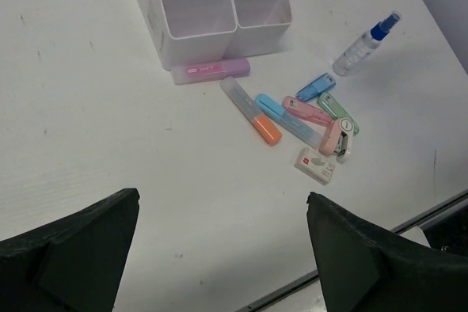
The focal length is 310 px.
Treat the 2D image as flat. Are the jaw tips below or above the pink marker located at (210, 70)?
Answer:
below
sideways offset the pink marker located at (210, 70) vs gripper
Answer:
left by 1.2 inches
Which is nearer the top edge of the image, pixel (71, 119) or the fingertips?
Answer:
pixel (71, 119)
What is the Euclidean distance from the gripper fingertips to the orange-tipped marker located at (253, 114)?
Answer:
12.0 inches
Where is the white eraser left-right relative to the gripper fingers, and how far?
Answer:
right by 4.9 inches
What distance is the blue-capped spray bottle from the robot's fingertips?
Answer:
17.1 inches
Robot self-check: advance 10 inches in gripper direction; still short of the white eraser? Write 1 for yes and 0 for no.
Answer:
0
